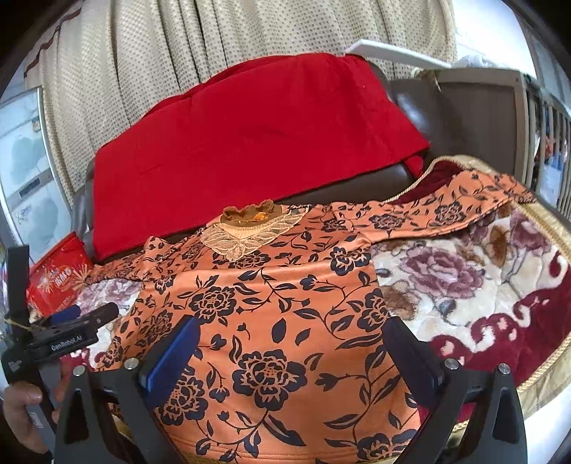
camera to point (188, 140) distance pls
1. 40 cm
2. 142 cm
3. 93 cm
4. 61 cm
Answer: 4. 61 cm
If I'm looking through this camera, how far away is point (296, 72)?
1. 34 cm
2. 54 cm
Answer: 2. 54 cm
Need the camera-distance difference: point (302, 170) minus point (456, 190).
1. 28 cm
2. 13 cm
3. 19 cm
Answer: 3. 19 cm
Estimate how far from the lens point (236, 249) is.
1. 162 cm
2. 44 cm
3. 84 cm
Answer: 2. 44 cm
